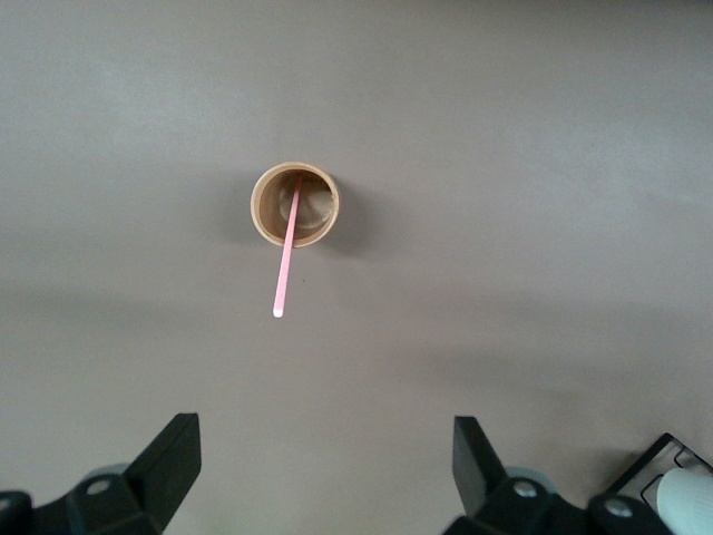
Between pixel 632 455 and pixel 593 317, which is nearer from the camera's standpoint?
pixel 593 317

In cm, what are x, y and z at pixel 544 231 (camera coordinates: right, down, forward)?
(23.0, -4.7, 53.5)

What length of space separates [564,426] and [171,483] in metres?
0.588

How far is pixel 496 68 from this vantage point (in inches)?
19.65

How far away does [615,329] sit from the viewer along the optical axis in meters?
0.560

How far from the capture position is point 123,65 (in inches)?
19.54

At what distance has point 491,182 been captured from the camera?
524mm

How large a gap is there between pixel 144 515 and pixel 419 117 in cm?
49.2

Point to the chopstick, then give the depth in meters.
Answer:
(285, 263), 0.378 meters

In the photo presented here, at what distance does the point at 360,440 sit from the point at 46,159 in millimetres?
533

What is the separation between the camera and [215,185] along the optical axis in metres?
0.523

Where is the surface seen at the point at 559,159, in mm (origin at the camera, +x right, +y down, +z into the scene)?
(243, -132, 519)

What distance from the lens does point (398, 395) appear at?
57.6cm

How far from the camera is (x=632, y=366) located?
56.9 centimetres

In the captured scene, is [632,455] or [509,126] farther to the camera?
[632,455]

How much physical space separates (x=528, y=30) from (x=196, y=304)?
1.700 feet

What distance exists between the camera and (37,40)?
0.491 meters

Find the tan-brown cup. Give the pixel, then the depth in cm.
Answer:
[295,203], 45.6 cm

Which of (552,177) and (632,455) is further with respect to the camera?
(632,455)
